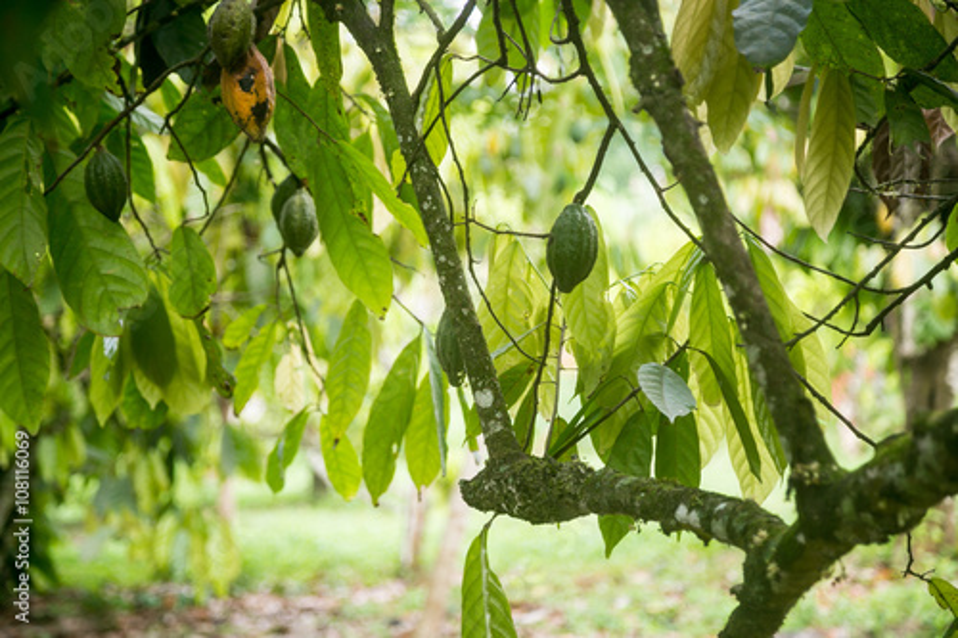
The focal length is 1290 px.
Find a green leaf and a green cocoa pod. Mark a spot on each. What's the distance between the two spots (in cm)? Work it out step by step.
Green leaf: at (593, 320), depth ≈ 195.3 cm
Green cocoa pod: at (571, 248), depth ≈ 186.6 cm
Gap across the image ≈ 11.2 cm
Depth gap = 195.3 - 186.6 = 8.7 cm
Total distance = √(gap across the image² + depth gap²) = √(11.2² + 8.7²) = 14.2 cm
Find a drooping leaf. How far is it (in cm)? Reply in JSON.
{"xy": [92, 259], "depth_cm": 199.0}
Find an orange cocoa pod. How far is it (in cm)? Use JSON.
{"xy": [250, 94], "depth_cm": 200.0}
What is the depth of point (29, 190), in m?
1.918
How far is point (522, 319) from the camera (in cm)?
217.9
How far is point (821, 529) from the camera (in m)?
1.416
